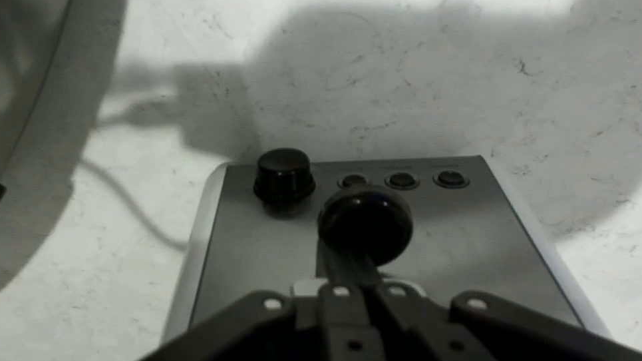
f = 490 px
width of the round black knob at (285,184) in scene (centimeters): 2.6
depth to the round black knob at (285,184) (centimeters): 22.0
